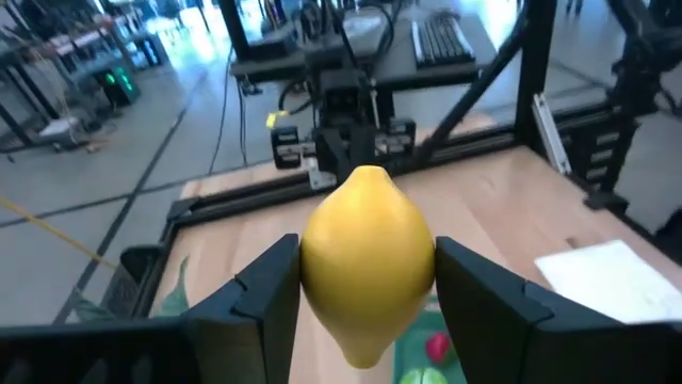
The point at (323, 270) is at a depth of 9 centimeters.
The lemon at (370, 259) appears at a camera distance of 9 centimeters.
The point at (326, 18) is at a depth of 63 centimeters.
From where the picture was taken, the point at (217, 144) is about 300 centimeters away.
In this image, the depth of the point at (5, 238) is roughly 240 centimeters.
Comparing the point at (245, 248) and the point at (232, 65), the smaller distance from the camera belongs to the point at (245, 248).
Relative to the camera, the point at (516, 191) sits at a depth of 60 centimeters.
